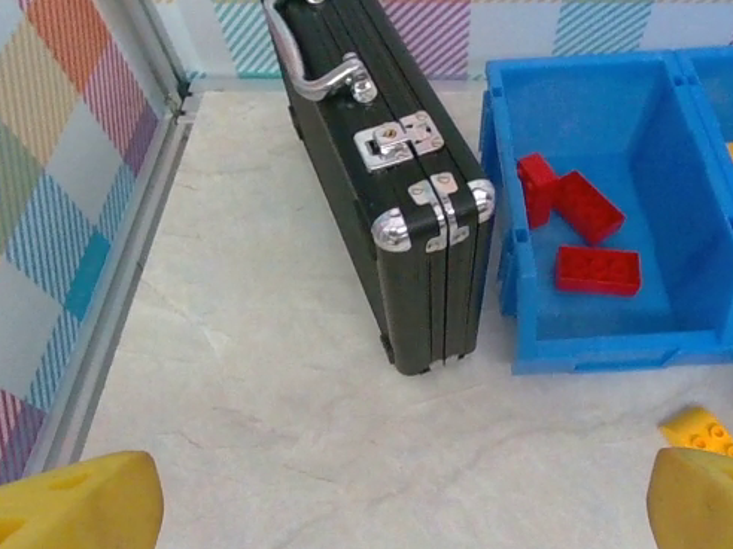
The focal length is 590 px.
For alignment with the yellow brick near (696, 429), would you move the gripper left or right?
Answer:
right
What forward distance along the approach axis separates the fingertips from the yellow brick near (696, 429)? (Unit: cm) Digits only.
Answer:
24.6
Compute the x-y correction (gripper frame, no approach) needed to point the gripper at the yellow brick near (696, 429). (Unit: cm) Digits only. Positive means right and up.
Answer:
(20.9, -21.3)
